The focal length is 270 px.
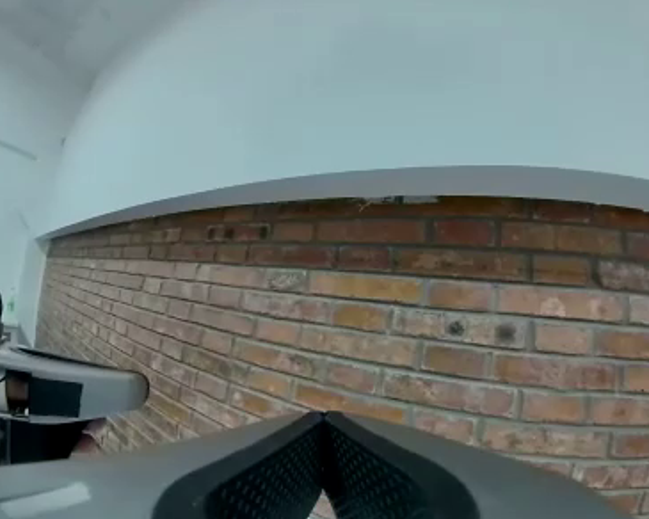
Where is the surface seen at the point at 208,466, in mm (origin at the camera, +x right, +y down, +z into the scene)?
(-34, 58, 60)

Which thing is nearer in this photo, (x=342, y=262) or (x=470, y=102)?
(x=470, y=102)

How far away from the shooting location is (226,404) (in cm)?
56.6

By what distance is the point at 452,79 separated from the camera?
0.378 metres

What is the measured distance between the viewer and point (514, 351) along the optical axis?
0.362 metres

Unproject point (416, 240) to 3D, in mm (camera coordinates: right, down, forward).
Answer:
(170, -36, 479)

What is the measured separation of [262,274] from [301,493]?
1.800ft

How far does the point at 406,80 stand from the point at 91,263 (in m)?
1.511

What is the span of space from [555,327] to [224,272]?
0.713m

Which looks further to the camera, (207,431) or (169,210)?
(169,210)

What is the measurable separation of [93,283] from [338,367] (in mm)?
1271

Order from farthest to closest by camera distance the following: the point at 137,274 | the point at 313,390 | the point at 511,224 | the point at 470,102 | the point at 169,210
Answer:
the point at 137,274 > the point at 169,210 > the point at 313,390 > the point at 511,224 > the point at 470,102

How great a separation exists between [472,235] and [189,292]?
2.332 ft

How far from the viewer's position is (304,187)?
0.493 meters

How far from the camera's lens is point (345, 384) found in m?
0.465

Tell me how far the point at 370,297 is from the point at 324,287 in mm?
100

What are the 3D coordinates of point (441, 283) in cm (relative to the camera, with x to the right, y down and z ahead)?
(20.5, 3.9, 44.2)

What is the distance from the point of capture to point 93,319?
98.0cm

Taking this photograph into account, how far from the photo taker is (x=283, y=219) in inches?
24.56

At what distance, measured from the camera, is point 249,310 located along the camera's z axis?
1.974 ft

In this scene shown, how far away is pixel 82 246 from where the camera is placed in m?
1.232

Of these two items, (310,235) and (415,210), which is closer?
(415,210)

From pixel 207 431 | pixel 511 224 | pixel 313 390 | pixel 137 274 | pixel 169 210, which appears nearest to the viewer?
pixel 511 224
